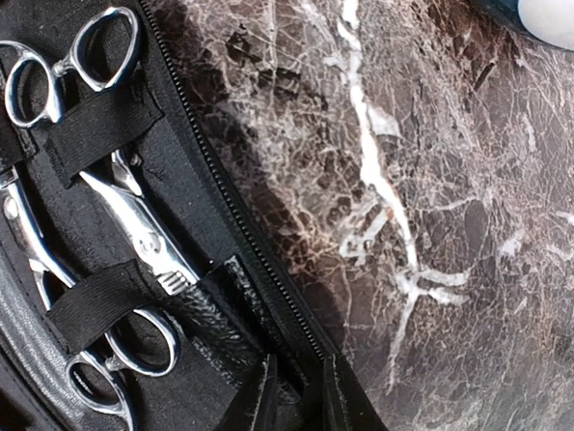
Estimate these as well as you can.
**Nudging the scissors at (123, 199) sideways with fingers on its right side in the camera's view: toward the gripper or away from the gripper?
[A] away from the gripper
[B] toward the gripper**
A

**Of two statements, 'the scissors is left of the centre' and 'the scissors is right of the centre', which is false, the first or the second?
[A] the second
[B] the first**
A

